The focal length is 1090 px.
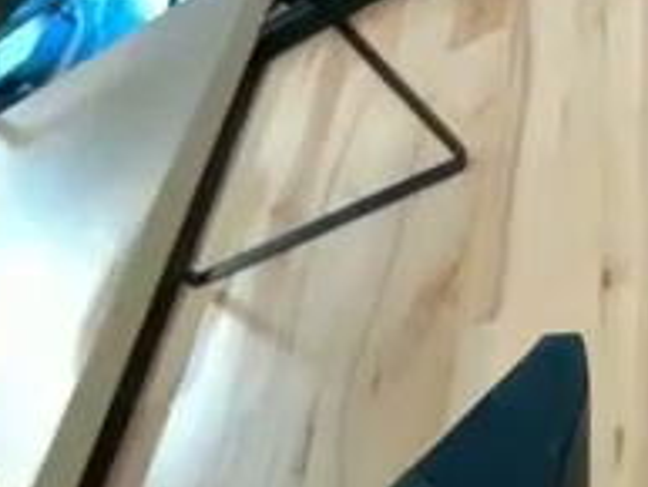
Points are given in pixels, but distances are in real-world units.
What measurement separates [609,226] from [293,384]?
0.581ft

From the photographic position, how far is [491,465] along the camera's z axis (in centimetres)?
7.4

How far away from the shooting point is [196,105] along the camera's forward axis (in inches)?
16.76

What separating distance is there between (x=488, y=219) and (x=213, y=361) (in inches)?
7.02

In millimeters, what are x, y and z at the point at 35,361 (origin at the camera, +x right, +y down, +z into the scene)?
(-87, 36, 367)

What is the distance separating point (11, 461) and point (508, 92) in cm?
32.7

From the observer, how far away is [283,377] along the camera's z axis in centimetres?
54.7

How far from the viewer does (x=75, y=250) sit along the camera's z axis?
40.9cm

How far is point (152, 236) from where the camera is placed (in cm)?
38.2

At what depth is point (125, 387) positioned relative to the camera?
0.653 metres

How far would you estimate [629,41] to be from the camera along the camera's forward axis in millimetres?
518

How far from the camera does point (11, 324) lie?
402 millimetres

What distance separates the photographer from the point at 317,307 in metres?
0.565

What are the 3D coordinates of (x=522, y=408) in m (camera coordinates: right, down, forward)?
(0.015, 0.013, 0.084)

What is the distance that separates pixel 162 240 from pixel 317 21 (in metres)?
0.432

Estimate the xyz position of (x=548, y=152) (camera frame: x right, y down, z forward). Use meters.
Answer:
(0.107, -0.043, 0.509)
